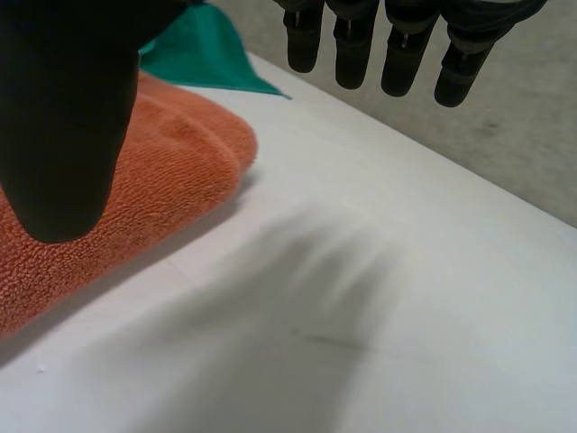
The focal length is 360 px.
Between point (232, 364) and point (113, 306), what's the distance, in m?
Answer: approximately 0.064 m
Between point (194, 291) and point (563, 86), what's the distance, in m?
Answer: approximately 0.580 m
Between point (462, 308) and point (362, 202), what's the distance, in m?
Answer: approximately 0.129 m
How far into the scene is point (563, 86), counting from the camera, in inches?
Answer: approximately 19.6 in
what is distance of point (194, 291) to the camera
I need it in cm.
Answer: approximately 19.2 cm
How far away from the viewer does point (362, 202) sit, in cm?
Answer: approximately 34.4 cm
